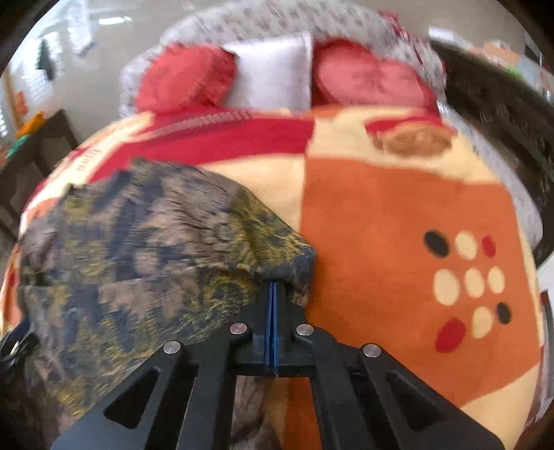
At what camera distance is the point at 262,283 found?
4.35 inches

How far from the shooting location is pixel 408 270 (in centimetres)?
12.8

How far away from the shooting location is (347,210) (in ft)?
0.48

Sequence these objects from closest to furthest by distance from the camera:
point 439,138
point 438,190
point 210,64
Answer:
point 438,190
point 439,138
point 210,64

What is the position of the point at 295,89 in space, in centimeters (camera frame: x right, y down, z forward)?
(5.0, -40.4, 50.2)

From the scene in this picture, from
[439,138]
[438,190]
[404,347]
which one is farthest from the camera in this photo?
[439,138]

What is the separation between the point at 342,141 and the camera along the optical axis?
0.21 meters

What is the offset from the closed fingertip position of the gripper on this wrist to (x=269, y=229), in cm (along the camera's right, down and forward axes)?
(-0.6, -3.8, 0.1)

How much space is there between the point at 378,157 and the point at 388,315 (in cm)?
15.3

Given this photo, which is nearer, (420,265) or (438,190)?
(420,265)

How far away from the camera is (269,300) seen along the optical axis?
3.85 inches

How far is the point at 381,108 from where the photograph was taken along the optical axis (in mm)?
309

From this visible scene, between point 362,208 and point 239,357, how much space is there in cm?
12.8

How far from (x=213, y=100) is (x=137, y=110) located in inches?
12.69

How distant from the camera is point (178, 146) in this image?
211 millimetres

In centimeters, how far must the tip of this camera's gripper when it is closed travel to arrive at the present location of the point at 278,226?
4.0

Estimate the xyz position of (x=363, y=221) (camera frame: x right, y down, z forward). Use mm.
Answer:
(62, -8, 144)

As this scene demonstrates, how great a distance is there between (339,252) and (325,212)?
0.03 meters

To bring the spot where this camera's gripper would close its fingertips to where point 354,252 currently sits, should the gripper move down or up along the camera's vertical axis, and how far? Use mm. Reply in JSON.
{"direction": "up", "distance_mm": 23}

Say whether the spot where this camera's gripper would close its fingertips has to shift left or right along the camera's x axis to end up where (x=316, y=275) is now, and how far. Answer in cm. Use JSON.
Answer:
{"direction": "right", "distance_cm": 2.3}

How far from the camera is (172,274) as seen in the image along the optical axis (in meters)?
0.11

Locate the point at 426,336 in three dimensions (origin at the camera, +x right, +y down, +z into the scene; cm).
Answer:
(10.2, 7.2, 10.7)

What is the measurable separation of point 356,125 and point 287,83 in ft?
1.10

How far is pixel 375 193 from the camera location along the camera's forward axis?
0.509ft

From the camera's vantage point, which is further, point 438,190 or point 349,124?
point 349,124

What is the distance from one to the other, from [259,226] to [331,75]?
1.995 ft

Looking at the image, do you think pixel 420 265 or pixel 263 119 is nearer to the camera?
pixel 420 265
